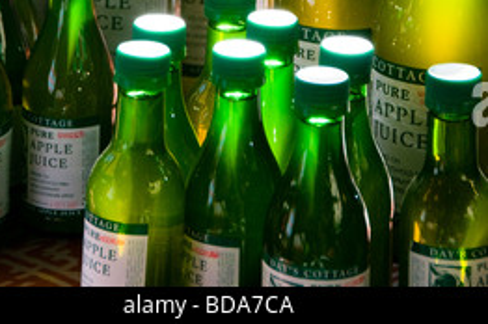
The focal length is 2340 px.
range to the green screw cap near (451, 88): 1.26 m
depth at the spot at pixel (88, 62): 1.46 m
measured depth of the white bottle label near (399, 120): 1.40 m
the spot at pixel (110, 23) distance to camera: 1.51 m
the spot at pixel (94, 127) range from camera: 1.44 m
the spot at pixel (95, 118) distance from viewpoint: 1.44 m
